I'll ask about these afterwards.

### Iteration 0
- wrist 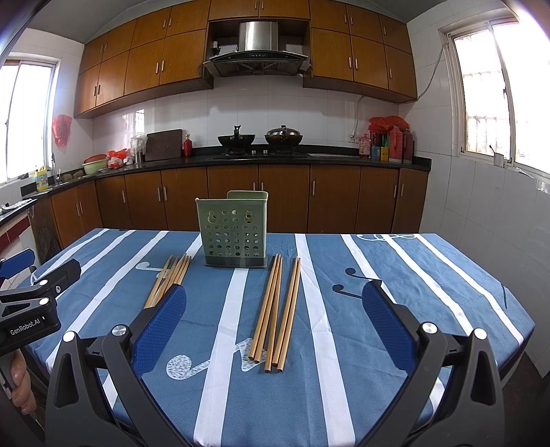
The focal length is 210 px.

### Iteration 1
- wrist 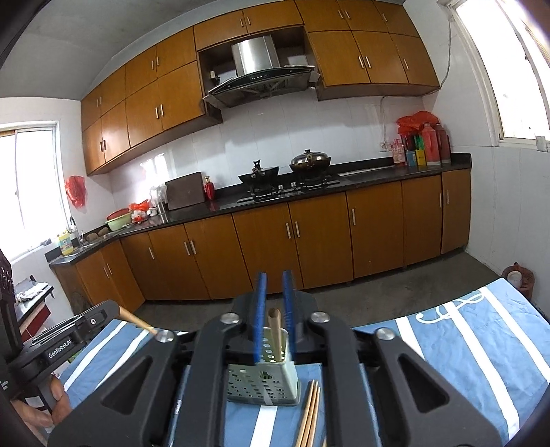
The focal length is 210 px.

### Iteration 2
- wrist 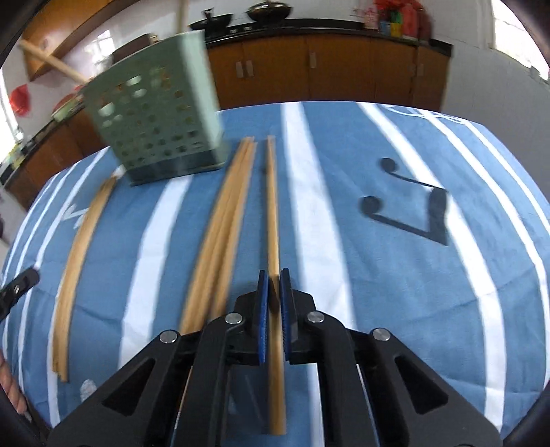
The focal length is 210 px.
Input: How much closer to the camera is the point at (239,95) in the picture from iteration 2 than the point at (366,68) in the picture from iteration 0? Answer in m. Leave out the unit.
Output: 0.26
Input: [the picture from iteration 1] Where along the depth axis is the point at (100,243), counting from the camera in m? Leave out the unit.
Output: 1.32

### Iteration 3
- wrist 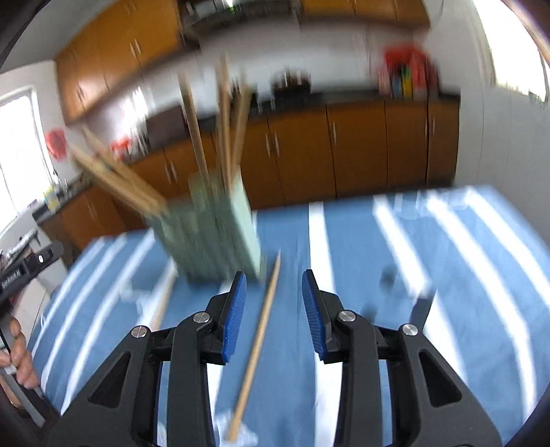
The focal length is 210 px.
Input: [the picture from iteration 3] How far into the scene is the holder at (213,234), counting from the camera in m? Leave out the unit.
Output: 0.24
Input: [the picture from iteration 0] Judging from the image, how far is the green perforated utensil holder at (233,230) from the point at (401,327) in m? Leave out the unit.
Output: 0.35
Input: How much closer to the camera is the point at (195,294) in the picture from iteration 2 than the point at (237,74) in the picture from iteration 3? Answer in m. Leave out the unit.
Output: 1.35
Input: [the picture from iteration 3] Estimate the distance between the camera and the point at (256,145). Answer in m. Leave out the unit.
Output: 1.30
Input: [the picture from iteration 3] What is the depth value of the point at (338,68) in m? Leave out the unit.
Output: 1.42
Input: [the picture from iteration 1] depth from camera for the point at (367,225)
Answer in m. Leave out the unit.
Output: 1.34
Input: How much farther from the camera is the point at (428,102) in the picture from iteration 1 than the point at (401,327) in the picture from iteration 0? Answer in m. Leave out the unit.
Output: 1.33
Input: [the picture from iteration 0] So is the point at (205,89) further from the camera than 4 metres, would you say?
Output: No
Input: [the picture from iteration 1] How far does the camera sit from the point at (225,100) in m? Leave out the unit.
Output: 1.50
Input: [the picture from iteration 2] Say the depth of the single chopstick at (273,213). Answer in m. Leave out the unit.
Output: 0.16
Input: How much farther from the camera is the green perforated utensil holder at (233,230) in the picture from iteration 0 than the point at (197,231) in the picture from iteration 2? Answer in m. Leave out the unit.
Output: 0.23
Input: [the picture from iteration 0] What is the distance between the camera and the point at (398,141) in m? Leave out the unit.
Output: 1.62
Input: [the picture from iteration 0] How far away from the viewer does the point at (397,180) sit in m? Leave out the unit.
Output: 1.57
